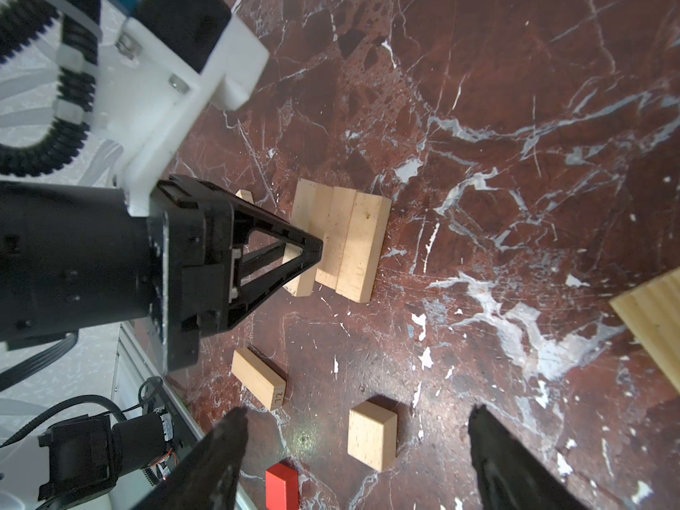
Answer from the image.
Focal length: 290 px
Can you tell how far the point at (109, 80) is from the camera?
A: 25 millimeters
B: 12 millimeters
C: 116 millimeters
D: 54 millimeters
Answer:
C
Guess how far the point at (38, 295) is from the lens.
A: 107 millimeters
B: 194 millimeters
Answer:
A
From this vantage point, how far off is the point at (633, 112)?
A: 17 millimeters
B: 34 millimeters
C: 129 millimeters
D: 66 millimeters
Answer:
C
